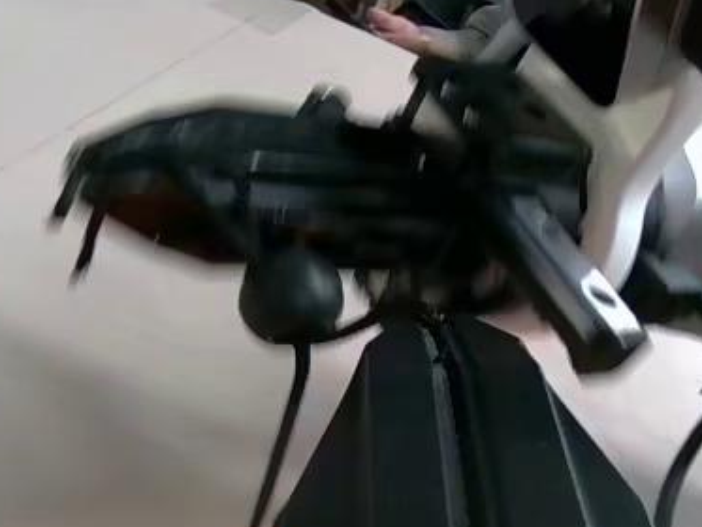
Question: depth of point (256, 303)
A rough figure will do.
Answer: about 15 cm

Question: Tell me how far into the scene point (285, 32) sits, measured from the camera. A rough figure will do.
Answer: about 59 cm

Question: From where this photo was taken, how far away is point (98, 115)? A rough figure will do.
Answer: about 39 cm

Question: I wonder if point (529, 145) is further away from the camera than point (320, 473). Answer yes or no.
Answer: yes

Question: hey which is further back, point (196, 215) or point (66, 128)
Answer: point (66, 128)

